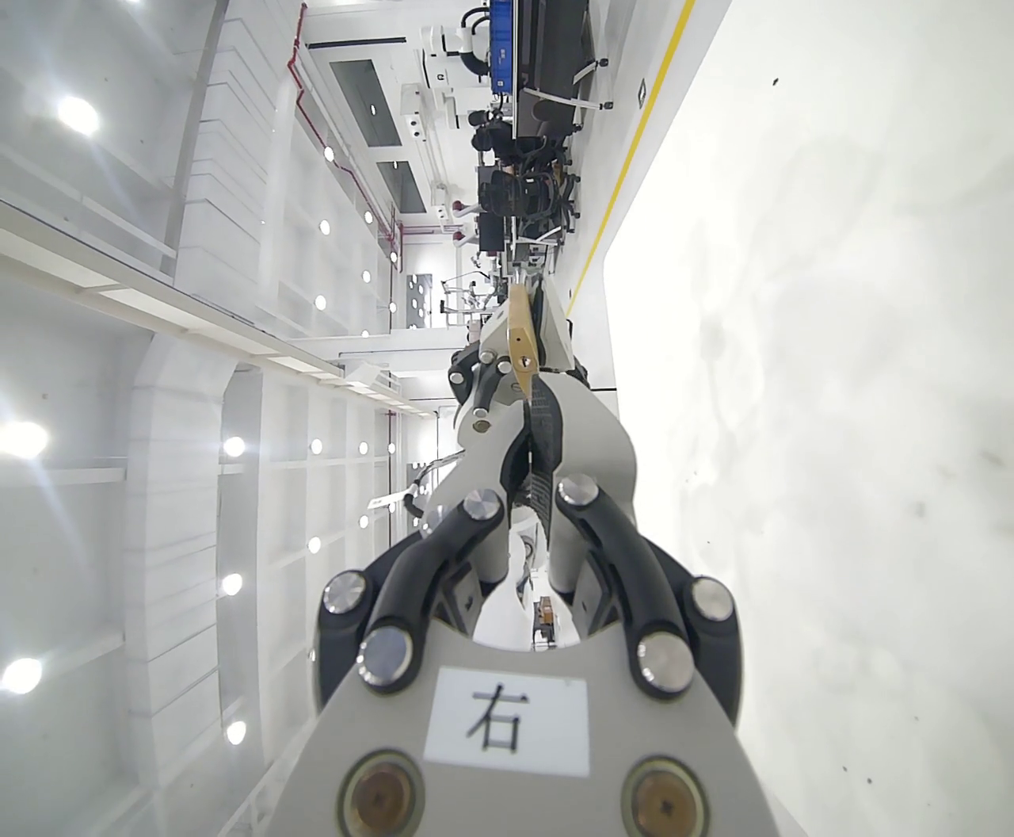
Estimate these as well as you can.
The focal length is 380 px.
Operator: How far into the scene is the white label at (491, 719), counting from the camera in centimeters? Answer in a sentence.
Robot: Relative to the camera, the white label at (491, 719) sits at a depth of 5 cm.
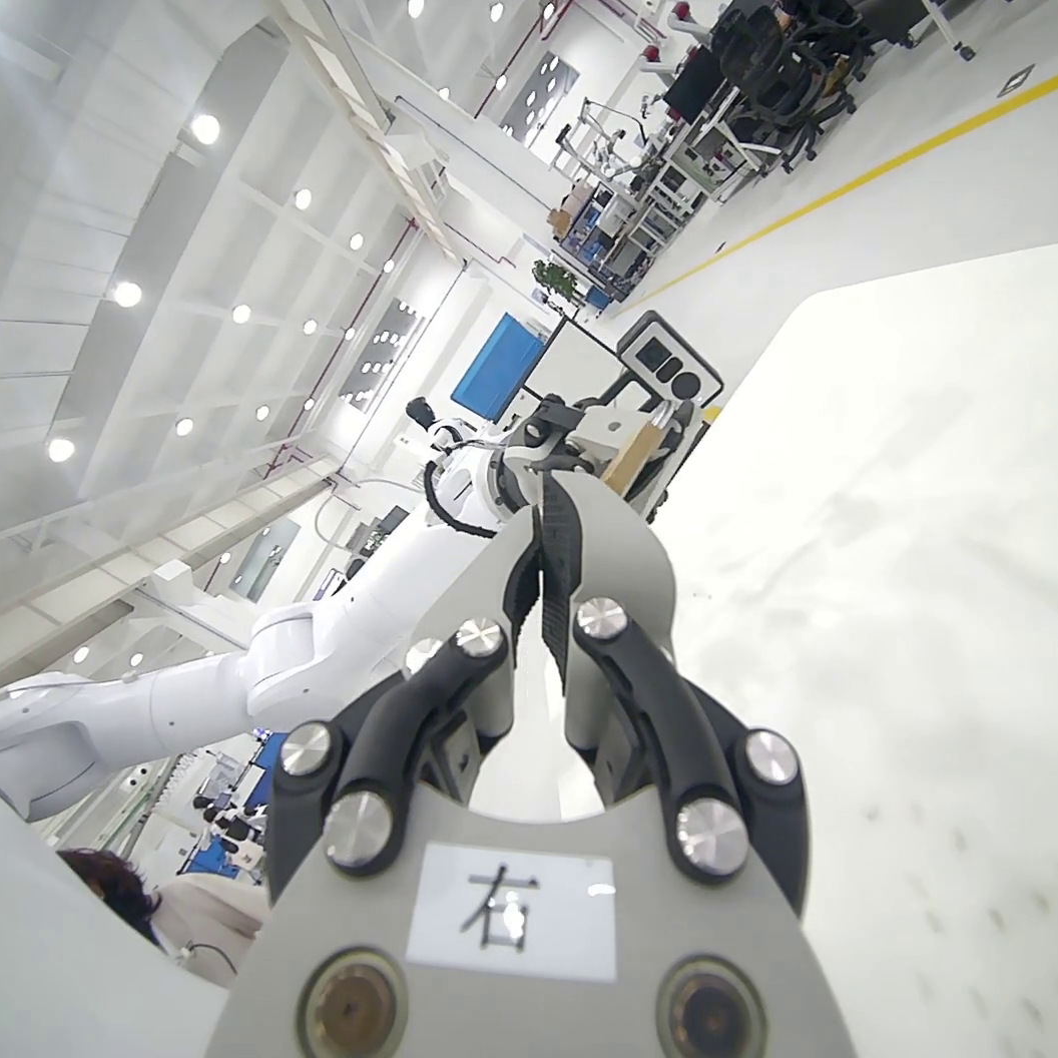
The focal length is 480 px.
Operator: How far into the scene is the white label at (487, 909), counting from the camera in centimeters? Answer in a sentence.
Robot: Relative to the camera, the white label at (487, 909) sits at a depth of 5 cm.
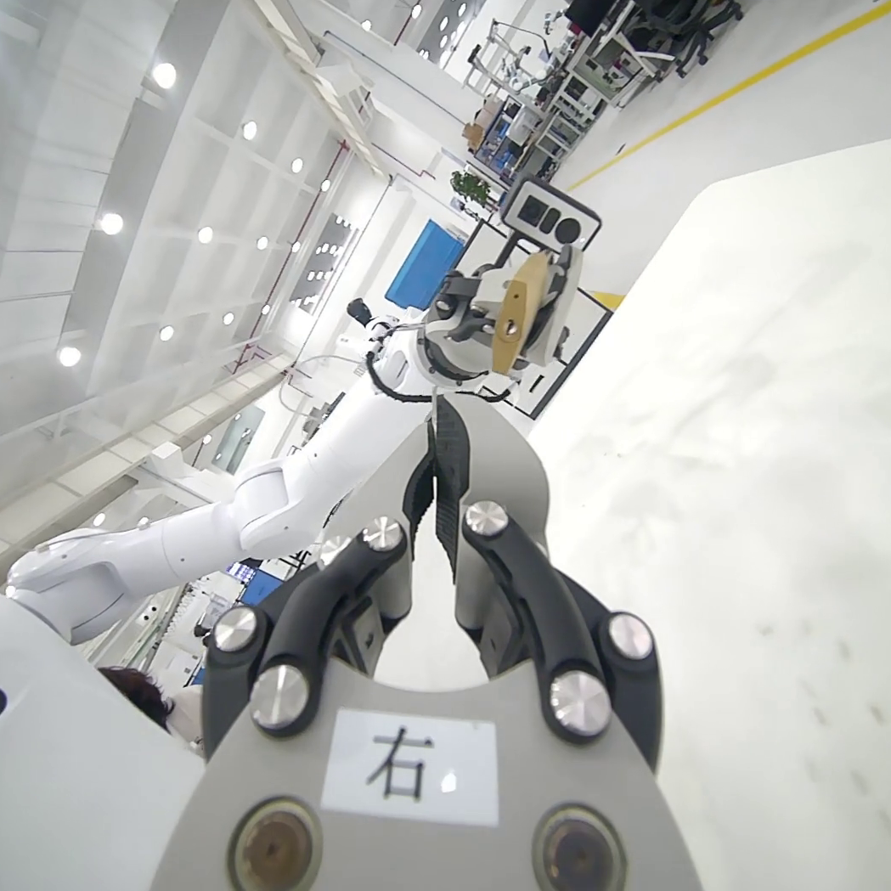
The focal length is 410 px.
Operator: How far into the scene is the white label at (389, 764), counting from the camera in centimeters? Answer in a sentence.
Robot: Relative to the camera, the white label at (389, 764) sits at a depth of 5 cm.
